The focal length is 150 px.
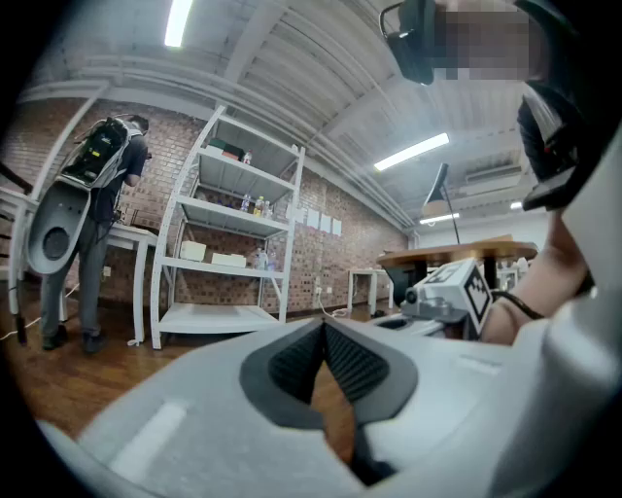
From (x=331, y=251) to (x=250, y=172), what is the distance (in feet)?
5.38

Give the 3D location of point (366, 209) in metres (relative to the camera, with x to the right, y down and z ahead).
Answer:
(1.192, -0.830, 3.094)

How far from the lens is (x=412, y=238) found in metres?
4.48

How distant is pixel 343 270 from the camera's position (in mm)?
2444

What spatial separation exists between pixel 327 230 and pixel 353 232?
671 millimetres

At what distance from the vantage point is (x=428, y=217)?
3.60m

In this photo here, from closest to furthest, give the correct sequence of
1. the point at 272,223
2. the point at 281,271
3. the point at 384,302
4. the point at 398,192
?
the point at 272,223
the point at 281,271
the point at 384,302
the point at 398,192

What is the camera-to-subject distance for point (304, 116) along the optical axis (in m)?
1.77

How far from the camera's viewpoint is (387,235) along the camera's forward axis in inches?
141.09

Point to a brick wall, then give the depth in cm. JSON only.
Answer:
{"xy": [320, 258], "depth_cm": 215.9}

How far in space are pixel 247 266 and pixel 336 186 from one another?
204.0cm

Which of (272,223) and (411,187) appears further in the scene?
(411,187)

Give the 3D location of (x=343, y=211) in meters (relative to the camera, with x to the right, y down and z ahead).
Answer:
(0.551, -0.643, 2.588)

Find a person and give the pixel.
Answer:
(97,232)

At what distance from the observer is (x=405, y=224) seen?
4250 millimetres

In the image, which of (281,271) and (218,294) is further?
(281,271)

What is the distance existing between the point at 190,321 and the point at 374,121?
3.08 meters

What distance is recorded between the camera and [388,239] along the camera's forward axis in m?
3.60

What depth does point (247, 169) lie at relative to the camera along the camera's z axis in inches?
40.35
